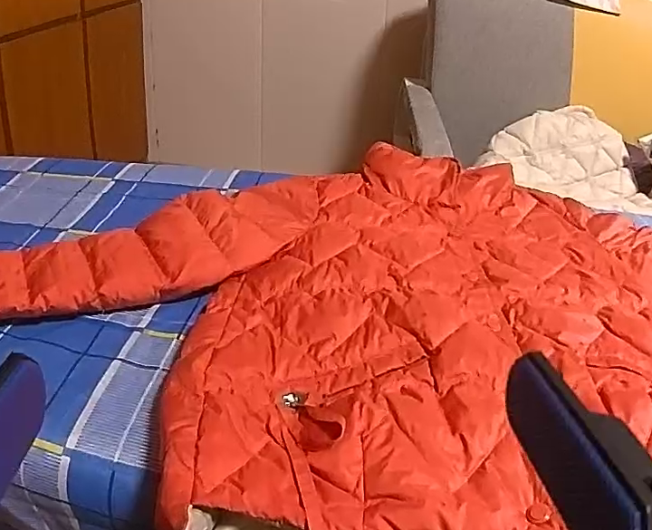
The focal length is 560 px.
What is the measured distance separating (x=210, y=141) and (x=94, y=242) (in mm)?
1387

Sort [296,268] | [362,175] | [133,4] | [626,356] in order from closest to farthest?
[626,356] < [296,268] < [362,175] < [133,4]

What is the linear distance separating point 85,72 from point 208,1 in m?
0.498

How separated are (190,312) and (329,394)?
0.619 feet

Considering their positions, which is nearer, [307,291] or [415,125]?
[307,291]

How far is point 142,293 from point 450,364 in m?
0.304

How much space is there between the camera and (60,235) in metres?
0.655

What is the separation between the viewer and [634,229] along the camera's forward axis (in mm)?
682

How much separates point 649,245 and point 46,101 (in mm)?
1345

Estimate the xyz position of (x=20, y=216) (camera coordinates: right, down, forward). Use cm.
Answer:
(-41.7, -5.8, 68.0)

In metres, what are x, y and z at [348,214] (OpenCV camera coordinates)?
(0.027, -0.062, 0.679)

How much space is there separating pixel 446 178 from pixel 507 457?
44.2cm

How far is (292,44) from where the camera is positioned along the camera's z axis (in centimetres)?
169.6

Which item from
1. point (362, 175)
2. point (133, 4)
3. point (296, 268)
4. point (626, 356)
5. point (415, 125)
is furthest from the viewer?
point (133, 4)

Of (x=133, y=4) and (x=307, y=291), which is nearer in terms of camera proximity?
(x=307, y=291)

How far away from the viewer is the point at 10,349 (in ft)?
1.531

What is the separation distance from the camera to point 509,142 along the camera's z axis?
1.178 m

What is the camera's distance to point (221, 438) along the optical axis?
36.4 cm

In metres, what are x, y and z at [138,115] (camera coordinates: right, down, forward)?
(-0.651, -0.514, 1.809)

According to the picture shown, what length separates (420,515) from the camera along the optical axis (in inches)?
13.07

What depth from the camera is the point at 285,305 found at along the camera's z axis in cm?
51.5

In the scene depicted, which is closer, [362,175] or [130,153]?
[362,175]

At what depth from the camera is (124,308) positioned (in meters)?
0.540
